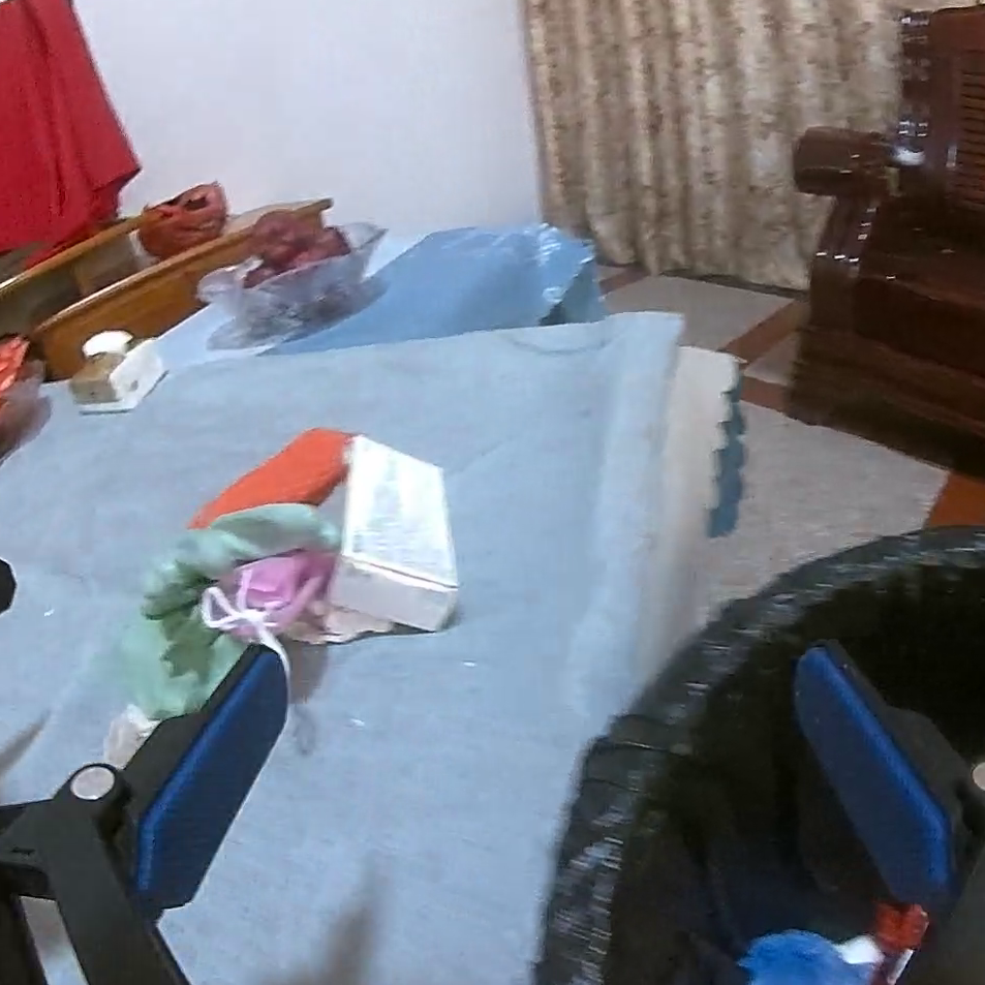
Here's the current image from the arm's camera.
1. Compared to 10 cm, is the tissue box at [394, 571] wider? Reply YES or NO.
NO
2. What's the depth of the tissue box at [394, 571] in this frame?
approximately 28.0 cm
